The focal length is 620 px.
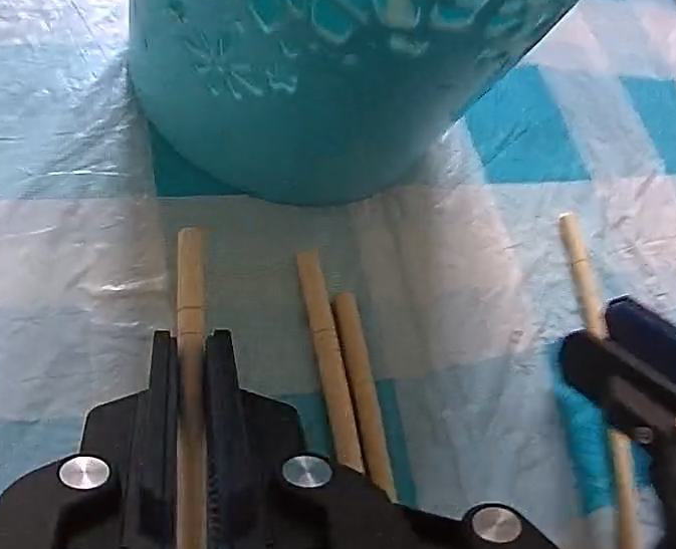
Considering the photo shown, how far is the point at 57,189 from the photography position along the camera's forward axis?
0.147 meters

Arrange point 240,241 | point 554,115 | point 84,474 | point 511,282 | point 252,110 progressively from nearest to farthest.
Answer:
1. point 84,474
2. point 252,110
3. point 240,241
4. point 511,282
5. point 554,115

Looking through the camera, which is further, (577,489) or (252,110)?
(577,489)

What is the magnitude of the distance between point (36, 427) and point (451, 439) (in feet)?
0.344

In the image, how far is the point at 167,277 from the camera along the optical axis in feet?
0.492

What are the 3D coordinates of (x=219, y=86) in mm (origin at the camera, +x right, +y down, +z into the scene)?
(-26, -43, 134)

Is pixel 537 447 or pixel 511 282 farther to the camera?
pixel 511 282

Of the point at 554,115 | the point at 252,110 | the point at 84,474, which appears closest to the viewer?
the point at 84,474

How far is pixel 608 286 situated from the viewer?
208mm

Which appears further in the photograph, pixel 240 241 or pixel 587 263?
pixel 587 263

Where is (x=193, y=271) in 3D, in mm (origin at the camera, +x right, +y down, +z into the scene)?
(-33, -1, 139)

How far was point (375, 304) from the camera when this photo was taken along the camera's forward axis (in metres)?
0.170

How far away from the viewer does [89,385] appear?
132mm

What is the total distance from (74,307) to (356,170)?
78mm

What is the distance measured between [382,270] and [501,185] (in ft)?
0.203

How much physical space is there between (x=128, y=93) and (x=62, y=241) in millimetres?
52

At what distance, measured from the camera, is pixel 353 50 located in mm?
112

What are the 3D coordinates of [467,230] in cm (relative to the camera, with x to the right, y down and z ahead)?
(4.1, -1.3, 19.3)

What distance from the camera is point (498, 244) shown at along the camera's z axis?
19.6cm

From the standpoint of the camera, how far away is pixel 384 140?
0.145m

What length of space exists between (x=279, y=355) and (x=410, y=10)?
0.089 m

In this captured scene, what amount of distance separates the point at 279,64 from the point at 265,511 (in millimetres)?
86

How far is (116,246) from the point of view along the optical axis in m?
0.147
